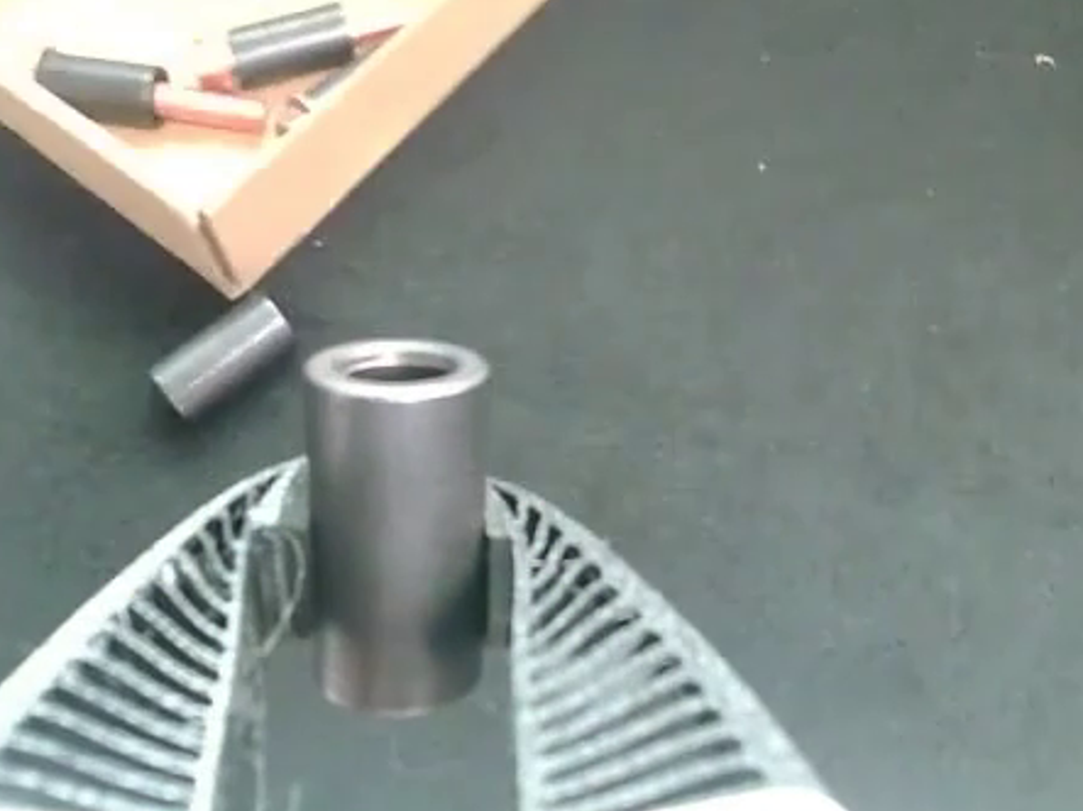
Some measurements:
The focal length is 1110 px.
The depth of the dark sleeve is 11.0 centimeters.
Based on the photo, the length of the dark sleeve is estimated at 4.0 centimeters.
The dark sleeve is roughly 1.8 centimeters across.
